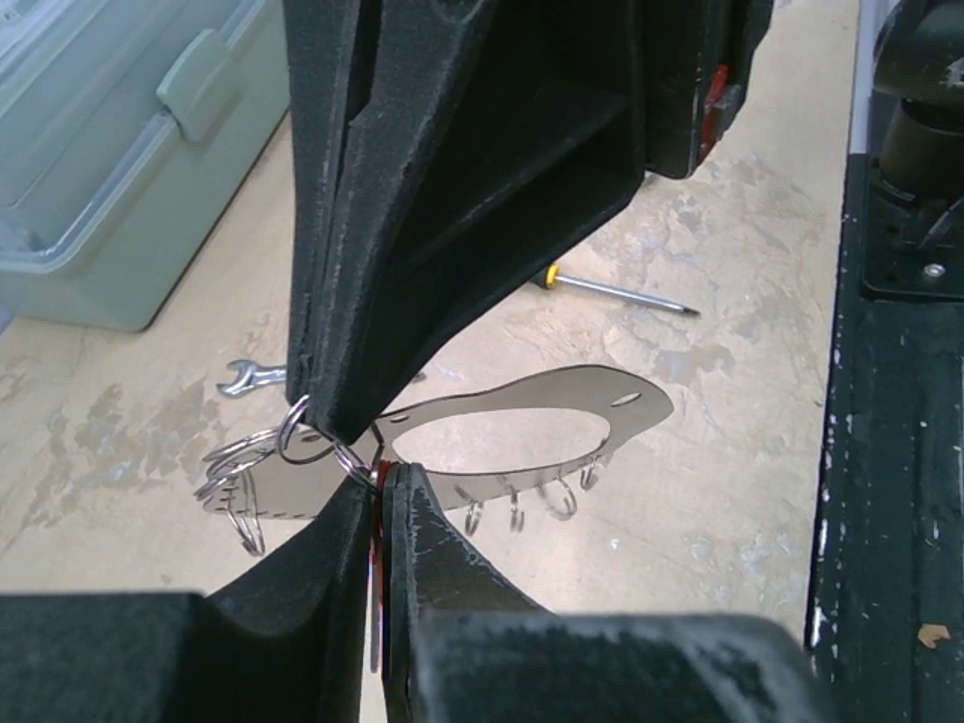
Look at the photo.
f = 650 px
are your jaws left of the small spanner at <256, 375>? No.
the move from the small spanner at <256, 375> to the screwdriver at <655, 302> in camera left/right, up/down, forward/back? 28.8 centimetres to the right, 5.1 centimetres up, 6.9 centimetres back.
